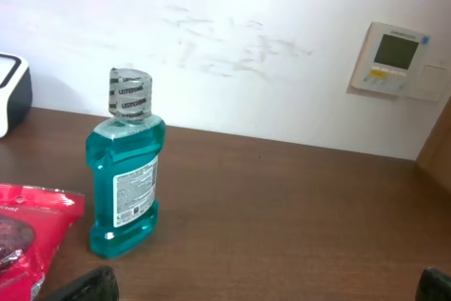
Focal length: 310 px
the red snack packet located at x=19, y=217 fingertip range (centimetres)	27.5
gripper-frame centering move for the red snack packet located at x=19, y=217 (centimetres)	left 21.6, down 7.7
